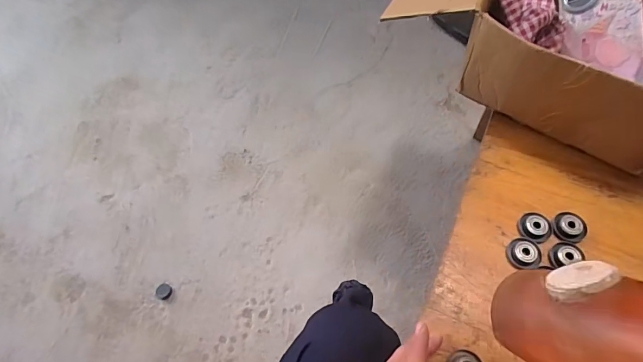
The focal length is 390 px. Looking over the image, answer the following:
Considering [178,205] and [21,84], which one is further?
[21,84]

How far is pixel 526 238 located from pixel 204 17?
127.4 centimetres

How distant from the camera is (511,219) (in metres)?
0.417

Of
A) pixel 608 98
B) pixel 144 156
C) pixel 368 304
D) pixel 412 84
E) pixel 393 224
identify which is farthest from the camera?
pixel 412 84

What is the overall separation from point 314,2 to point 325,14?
0.255 ft

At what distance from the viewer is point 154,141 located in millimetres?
1094

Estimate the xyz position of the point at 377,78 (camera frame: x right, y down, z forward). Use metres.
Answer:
(0.176, -0.321, 1.208)

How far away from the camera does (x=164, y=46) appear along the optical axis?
127.4 centimetres

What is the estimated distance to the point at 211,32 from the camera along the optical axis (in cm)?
129.9

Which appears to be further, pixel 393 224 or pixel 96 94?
pixel 96 94

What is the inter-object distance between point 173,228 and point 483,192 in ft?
2.560

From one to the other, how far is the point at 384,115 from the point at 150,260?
73.7cm

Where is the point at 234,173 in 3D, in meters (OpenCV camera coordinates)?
(-0.234, -0.021, 1.046)

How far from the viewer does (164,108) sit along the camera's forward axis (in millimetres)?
1155

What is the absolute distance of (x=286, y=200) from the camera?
99.6 cm

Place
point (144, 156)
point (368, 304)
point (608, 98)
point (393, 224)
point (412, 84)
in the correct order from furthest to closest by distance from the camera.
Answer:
point (412, 84), point (144, 156), point (393, 224), point (368, 304), point (608, 98)

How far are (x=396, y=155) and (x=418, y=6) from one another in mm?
626

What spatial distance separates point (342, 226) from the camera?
3.144ft

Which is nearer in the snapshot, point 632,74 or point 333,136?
point 632,74

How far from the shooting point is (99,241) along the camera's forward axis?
959 millimetres

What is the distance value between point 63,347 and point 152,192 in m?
0.391

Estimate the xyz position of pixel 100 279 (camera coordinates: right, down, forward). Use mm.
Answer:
(-525, 234, 927)

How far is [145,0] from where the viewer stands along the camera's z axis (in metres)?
1.376
